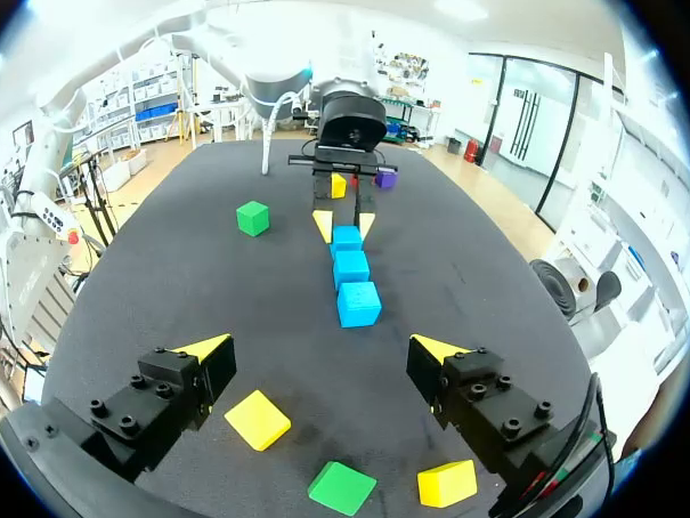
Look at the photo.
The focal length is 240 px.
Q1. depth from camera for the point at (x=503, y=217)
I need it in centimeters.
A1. 235.9 cm

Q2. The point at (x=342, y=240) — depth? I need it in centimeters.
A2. 26.0 cm

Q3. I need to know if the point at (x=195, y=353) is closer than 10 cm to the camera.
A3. yes

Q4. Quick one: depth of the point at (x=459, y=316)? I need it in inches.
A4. 9.3 in

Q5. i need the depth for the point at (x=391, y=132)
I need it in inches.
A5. 148.7 in

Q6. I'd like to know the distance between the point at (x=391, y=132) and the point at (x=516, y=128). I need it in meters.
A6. 2.293 m

